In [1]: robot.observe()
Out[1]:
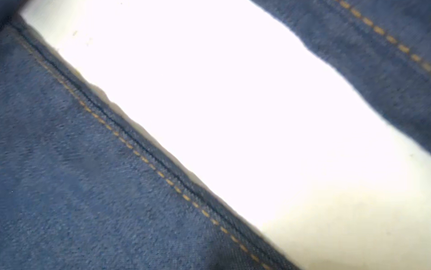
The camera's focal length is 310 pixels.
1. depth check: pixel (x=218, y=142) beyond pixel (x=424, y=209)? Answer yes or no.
yes
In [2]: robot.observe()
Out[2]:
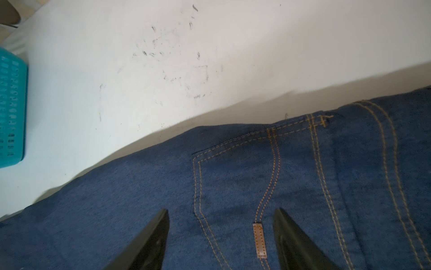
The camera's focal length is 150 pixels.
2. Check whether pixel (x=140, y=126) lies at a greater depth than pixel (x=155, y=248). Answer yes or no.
yes
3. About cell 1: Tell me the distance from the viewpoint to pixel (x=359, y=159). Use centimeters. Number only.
9.4
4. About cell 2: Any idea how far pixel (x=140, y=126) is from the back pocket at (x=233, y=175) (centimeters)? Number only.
15.4
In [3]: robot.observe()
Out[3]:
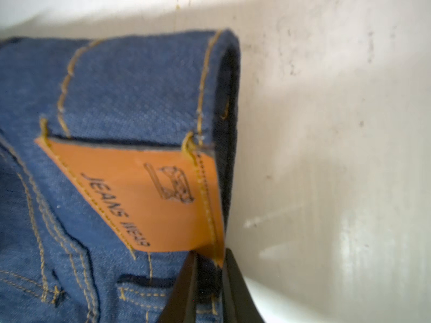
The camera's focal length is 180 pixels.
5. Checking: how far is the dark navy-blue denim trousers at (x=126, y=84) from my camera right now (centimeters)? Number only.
5.8
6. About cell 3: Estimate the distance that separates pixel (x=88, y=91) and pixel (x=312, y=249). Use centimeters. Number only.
10.6
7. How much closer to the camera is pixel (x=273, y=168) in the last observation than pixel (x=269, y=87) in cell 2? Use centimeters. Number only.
10.1
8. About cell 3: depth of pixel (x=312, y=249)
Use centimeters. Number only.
8.2
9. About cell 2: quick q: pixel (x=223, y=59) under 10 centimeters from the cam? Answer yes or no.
no
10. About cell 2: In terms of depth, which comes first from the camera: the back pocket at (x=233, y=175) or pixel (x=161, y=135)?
back pocket at (x=233, y=175)
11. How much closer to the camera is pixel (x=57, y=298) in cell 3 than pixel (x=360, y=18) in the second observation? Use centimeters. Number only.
3.8
